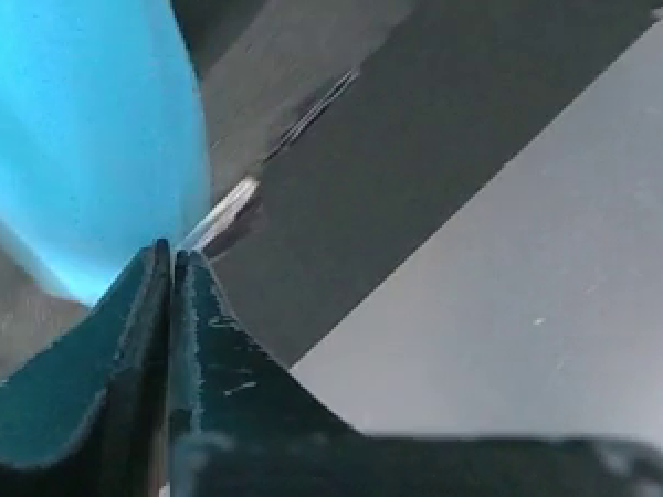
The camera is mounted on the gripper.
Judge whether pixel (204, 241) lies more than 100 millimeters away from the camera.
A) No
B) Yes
B) Yes
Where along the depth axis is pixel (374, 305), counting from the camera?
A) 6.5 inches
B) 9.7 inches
B) 9.7 inches
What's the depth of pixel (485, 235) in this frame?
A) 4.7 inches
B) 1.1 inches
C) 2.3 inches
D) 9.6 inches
D) 9.6 inches
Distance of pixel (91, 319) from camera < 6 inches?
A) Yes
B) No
A) Yes
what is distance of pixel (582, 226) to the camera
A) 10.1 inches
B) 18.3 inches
A) 10.1 inches
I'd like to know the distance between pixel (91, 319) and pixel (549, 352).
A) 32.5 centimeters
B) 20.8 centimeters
B) 20.8 centimeters
